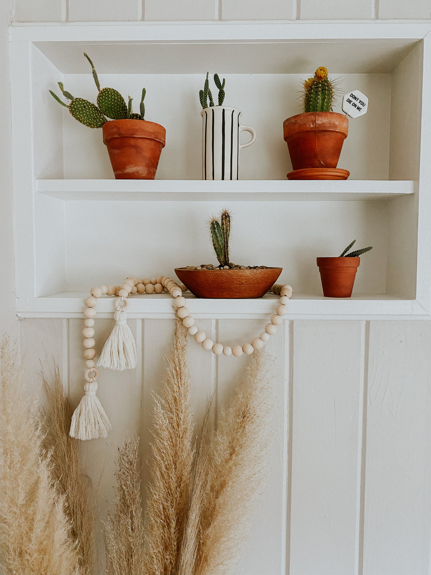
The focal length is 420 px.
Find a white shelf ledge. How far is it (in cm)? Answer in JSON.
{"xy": [220, 191], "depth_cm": 67.8}
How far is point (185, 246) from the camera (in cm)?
81.2
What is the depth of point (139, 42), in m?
0.673
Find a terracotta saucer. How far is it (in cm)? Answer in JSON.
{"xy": [319, 173], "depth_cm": 68.6}
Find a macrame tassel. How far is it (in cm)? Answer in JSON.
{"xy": [119, 346], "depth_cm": 67.5}
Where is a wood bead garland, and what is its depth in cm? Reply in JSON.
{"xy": [126, 346], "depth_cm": 67.8}
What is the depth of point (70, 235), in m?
0.812
